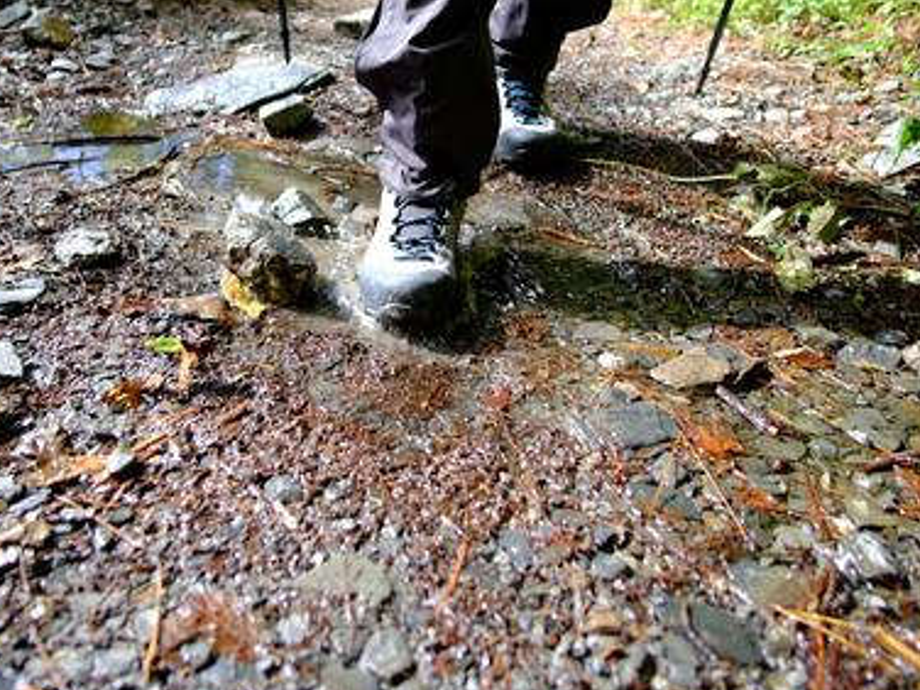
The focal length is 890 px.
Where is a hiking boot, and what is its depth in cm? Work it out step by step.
Position in the image: (412, 260)
Opposite edges: (397, 321), (426, 201)
Size in pixels = √((426 - 397)² + (321 - 201)²) = 123 px
Real size ≈ 14.4 cm
Distance = focal length · real size / size in pixels = 890 · 14.4 / 123 = 104.2 cm
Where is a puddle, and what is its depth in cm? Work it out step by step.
Position in the image: (108, 148)
Opposite edges: (15, 160), (196, 135)
Size in pixels = √((196 - 15)² + (160 - 135)²) = 183 px
Real size ≈ 29.6 cm
Distance = focal length · real size / size in pixels = 890 · 29.6 / 183 = 144.0 cm
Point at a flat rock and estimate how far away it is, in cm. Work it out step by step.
Position in the image: (238, 86)
Opposite edges: (145, 106), (324, 69)
Size in pixels = √((324 - 145)² + (106 - 69)²) = 183 px
Real size ≈ 34.5 cm
Distance = focal length · real size / size in pixels = 890 · 34.5 / 183 = 167.8 cm
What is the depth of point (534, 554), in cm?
75.9
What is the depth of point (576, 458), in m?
0.85
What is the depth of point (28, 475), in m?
0.79
